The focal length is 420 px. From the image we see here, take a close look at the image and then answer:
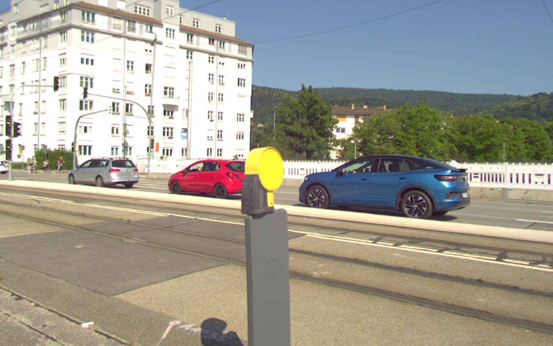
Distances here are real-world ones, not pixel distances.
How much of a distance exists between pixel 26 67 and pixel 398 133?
52.3 meters

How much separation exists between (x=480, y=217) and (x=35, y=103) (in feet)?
188

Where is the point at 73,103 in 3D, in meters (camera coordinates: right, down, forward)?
(-25.06, -8.30, 49.74)

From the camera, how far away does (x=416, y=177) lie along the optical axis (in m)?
10.7

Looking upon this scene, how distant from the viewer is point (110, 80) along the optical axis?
52652 millimetres

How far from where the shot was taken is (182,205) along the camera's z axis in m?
11.8

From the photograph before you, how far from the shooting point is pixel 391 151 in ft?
187

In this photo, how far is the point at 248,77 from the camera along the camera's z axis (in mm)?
68326

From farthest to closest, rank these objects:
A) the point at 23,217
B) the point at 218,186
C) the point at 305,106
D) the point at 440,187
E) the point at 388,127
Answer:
1. the point at 388,127
2. the point at 305,106
3. the point at 218,186
4. the point at 440,187
5. the point at 23,217

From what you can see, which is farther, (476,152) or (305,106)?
(476,152)

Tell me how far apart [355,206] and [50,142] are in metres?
50.9

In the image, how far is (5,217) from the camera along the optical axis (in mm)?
8888

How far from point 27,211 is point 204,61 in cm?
5512

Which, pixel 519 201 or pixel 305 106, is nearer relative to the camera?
pixel 519 201

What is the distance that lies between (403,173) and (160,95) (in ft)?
170

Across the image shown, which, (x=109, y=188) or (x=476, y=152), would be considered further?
(x=476, y=152)

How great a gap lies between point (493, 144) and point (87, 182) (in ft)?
223

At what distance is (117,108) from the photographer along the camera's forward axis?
57711 mm

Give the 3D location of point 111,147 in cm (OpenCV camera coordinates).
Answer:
(-2161, -315, 5334)

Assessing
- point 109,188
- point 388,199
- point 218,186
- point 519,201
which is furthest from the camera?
point 109,188

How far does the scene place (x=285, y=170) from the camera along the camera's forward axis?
79.2 feet

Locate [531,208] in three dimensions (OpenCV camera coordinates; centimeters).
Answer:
(828, 109, 1461)

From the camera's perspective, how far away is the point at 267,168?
81.7 ft
